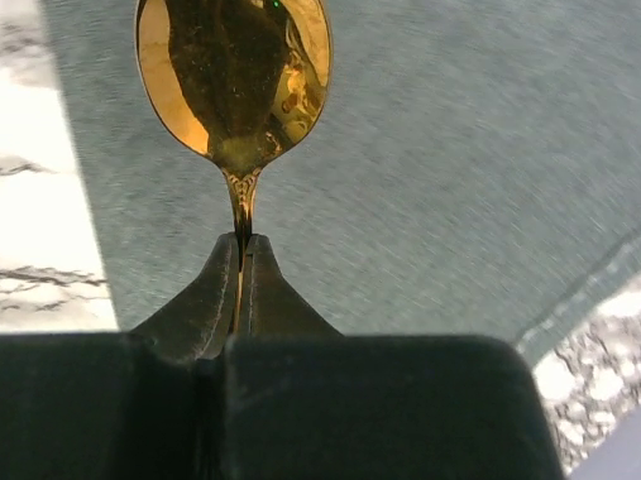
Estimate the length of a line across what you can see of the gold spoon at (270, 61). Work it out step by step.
Actual span ≈ 4.0 cm
Edges: (162, 121), (329, 29)
Span in pixels = √((329 - 162)² + (121 - 29)²) = 191 px
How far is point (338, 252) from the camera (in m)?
0.221
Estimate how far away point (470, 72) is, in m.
0.194
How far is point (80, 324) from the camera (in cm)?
21.5
